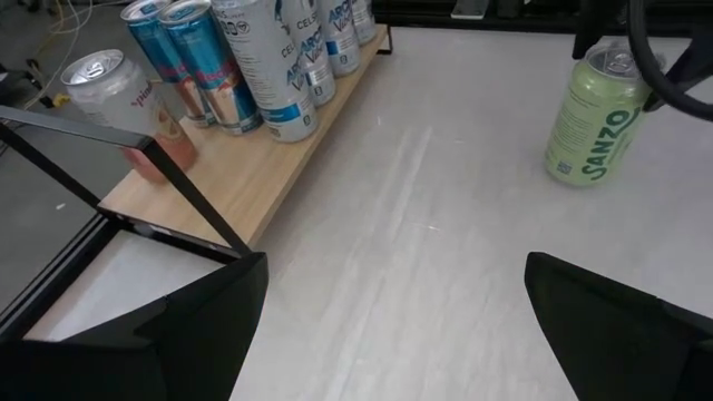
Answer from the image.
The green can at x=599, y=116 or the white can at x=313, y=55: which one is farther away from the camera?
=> The white can
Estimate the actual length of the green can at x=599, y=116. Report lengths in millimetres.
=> Roughly 121 mm
